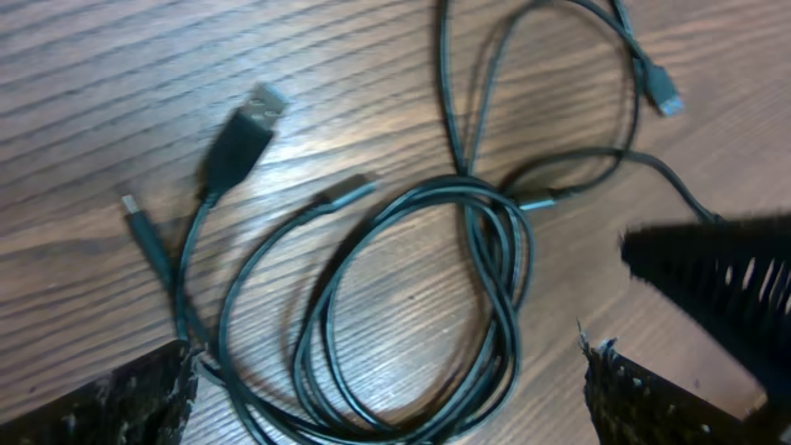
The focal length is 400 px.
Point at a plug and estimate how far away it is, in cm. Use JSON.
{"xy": [245, 136], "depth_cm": 14.6}
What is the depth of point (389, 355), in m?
0.20
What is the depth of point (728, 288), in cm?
15.1
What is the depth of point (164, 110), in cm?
14.8
